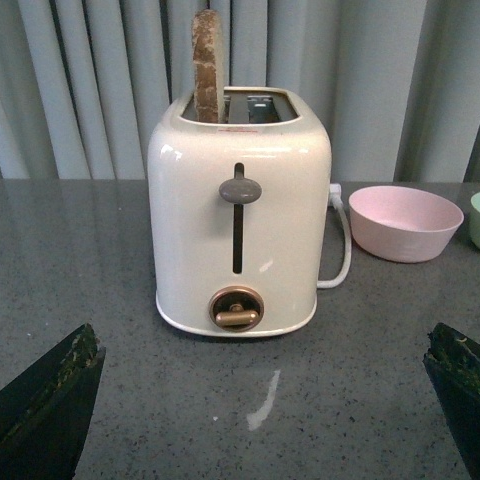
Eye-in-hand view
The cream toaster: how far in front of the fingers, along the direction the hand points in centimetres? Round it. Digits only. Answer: 14
